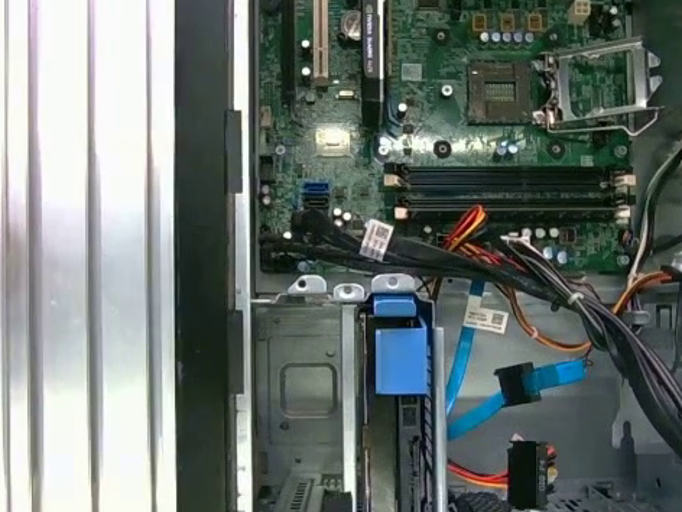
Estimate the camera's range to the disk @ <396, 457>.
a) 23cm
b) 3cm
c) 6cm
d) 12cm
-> a
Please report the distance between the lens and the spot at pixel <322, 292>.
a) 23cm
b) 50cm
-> a
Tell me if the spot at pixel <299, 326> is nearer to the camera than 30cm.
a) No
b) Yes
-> a
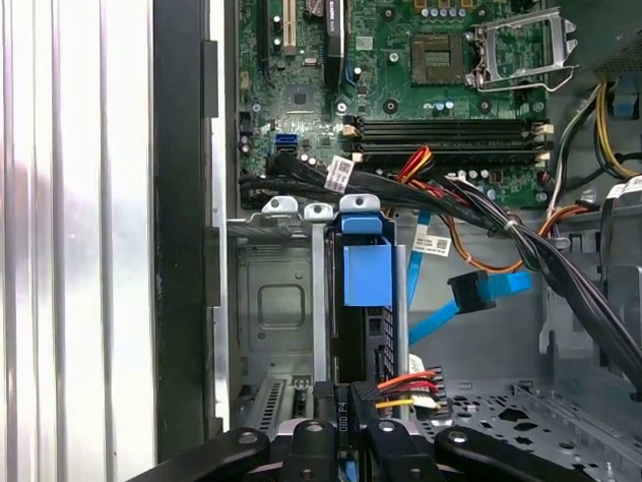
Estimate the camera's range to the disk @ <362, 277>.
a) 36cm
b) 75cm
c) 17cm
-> c
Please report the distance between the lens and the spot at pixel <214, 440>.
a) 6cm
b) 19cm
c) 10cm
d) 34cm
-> c
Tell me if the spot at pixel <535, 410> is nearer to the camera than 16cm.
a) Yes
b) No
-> b
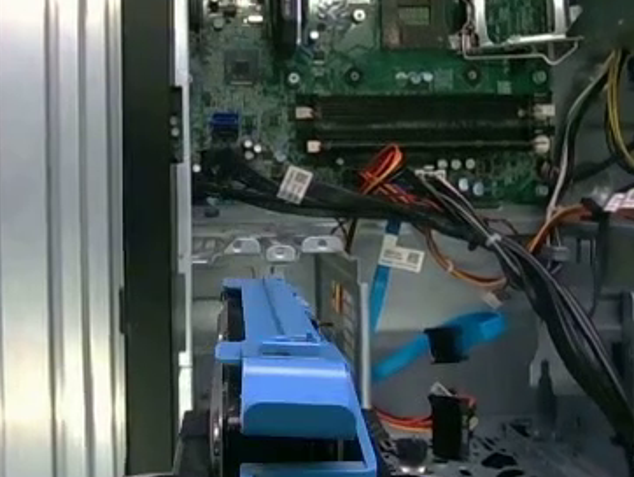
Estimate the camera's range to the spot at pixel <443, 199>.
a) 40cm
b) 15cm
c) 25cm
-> a
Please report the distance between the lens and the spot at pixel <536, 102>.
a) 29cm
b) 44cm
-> b
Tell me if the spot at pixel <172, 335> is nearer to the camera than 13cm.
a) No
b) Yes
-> a
